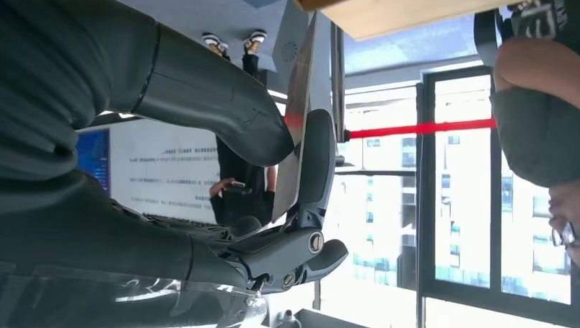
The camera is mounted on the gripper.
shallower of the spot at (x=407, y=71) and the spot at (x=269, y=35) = spot at (x=269, y=35)
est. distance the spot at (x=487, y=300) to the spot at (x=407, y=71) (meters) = 2.51
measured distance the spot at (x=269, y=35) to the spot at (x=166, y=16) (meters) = 0.81
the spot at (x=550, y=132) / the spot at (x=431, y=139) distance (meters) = 2.79
